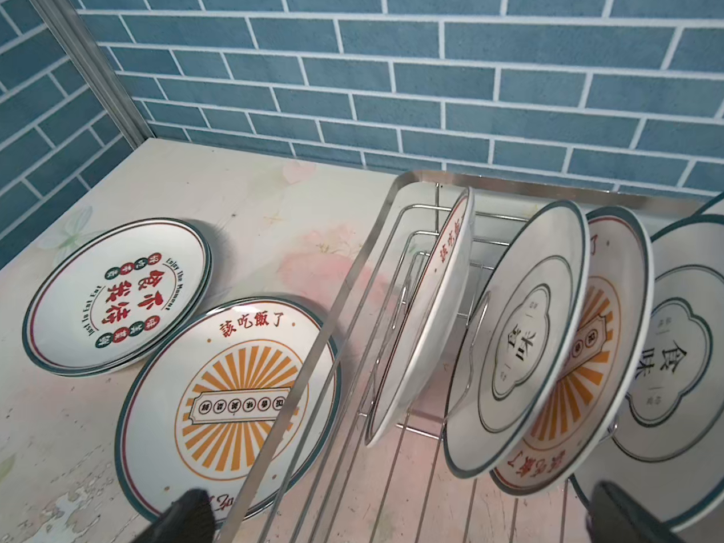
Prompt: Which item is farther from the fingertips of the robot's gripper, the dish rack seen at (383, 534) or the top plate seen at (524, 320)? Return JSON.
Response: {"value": "dish rack"}

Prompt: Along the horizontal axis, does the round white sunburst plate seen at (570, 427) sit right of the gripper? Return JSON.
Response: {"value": true}

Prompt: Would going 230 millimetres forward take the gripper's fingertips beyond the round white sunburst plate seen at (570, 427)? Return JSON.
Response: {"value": true}

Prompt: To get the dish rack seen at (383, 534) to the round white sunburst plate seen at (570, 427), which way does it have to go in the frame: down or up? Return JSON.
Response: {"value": "up"}

